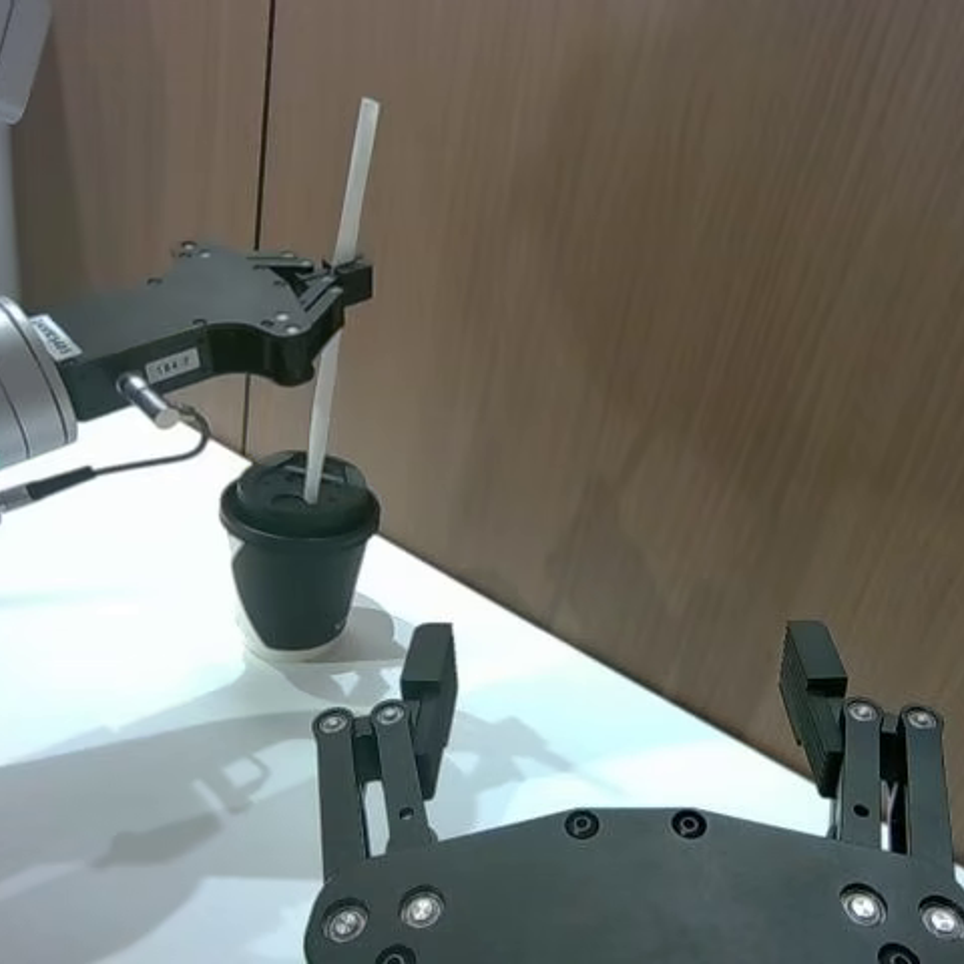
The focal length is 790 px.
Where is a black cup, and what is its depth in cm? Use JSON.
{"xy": [296, 551], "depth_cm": 42.2}
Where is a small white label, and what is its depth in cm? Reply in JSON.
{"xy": [55, 340], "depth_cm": 27.7}
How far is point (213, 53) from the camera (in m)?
0.60
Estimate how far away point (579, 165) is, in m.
0.46
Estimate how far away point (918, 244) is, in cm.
37.8
